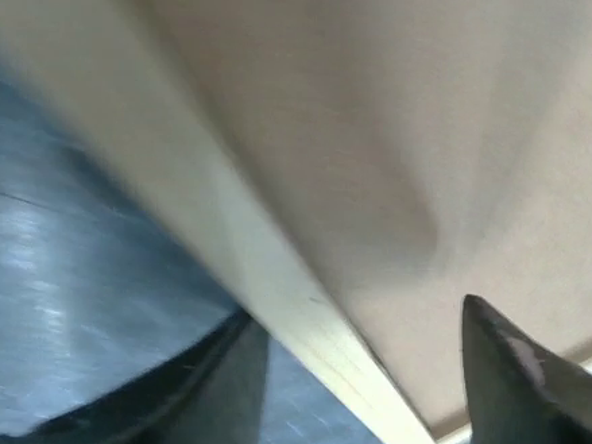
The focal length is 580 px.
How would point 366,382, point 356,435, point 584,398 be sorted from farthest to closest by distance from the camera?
point 356,435, point 366,382, point 584,398

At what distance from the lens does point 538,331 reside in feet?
0.69

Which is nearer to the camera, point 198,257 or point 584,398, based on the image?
point 584,398

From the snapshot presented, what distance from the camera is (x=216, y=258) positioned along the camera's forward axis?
0.13m

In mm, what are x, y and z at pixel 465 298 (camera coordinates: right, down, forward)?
(46, 21, 153)

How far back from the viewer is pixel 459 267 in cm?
16.3

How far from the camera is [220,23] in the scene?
3.59 inches

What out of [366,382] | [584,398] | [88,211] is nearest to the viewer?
[584,398]

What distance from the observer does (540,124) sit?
0.419ft

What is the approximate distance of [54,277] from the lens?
0.12 meters

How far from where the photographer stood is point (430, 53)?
0.343 feet

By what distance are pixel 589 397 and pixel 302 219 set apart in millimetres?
70

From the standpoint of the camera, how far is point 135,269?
0.421 ft

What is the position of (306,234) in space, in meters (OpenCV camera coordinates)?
(0.003, 0.003, 0.134)

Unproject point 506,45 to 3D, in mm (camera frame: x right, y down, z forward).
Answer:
(40, -34, 108)

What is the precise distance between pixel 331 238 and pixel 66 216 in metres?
0.06

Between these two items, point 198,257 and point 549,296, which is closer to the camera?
point 198,257

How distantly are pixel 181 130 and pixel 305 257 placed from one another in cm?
4.9

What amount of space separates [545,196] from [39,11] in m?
0.12

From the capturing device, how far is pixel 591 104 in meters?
0.13

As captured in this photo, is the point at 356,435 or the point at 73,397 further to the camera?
the point at 356,435

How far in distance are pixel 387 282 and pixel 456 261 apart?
0.068ft
